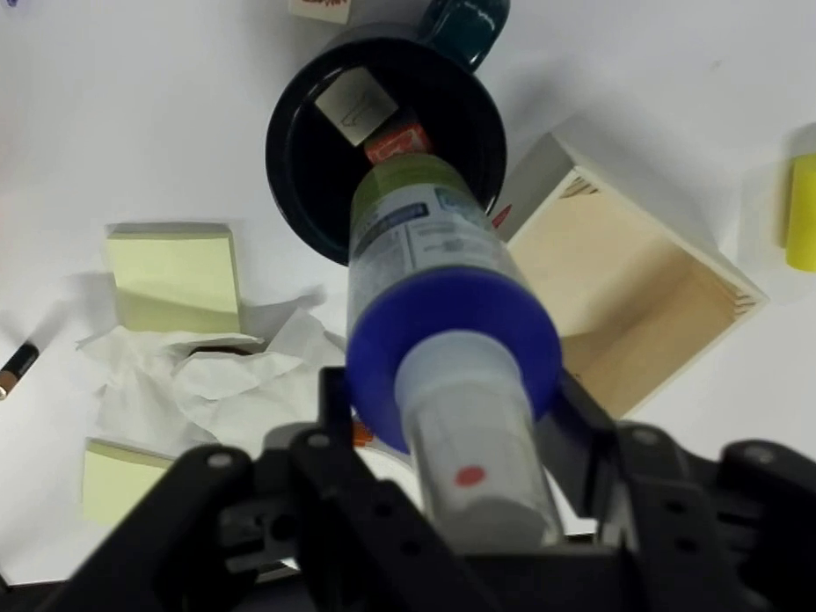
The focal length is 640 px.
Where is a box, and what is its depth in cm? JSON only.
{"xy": [633, 280], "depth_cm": 40.1}
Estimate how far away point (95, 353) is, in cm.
42.3
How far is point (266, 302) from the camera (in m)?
0.430
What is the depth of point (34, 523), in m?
0.566
